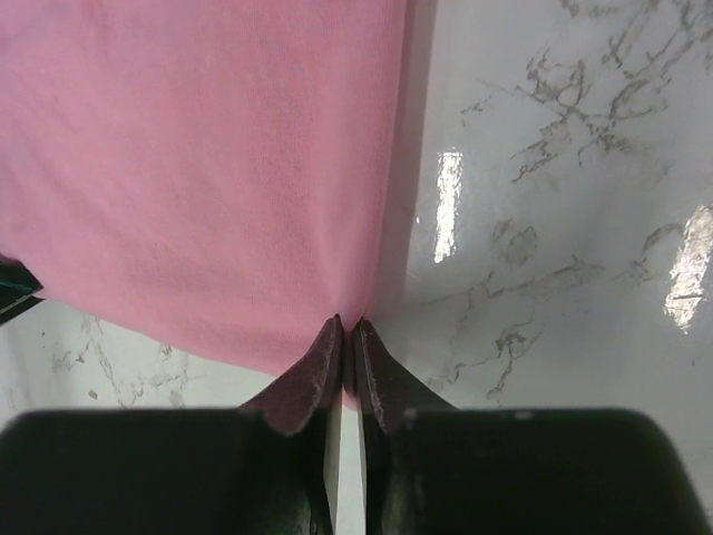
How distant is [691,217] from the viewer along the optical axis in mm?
99

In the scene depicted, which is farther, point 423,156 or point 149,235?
point 149,235

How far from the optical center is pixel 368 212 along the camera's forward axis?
0.443ft

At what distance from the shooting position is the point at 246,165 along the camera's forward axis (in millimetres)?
153

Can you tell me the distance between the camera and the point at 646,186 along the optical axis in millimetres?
102

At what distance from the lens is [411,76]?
0.404 ft

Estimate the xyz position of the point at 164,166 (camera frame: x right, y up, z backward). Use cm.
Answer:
(-7.4, 4.0, -17.0)

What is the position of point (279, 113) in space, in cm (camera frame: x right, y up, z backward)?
(-2.5, 5.1, -14.1)

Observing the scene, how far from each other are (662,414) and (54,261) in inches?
9.93

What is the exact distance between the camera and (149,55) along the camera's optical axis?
0.515 ft

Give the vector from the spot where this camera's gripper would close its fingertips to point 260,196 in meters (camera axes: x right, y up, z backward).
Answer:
(-0.031, 0.046, -0.005)

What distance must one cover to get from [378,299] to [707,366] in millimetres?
90

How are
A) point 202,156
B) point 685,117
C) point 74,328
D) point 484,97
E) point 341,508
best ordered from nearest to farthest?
point 685,117, point 484,97, point 202,156, point 341,508, point 74,328

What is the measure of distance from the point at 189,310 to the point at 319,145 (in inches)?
3.59

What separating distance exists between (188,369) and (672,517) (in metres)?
0.219

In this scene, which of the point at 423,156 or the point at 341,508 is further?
the point at 341,508

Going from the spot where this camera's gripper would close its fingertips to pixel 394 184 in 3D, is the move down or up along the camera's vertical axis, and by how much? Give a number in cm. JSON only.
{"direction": "up", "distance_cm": 4.7}

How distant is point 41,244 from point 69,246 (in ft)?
0.076

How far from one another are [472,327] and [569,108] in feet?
0.215

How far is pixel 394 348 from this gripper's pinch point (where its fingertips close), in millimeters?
17

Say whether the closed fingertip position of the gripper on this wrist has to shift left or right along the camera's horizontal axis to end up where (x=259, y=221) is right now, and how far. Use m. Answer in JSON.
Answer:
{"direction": "left", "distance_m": 0.032}

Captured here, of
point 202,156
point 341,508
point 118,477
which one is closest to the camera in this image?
point 118,477

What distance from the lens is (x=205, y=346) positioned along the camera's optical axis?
0.607 feet

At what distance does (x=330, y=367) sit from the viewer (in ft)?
0.328

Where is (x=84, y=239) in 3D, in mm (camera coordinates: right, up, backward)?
(-123, 13, -197)

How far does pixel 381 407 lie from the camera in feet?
0.251

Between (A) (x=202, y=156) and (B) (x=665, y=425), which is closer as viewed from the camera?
(B) (x=665, y=425)
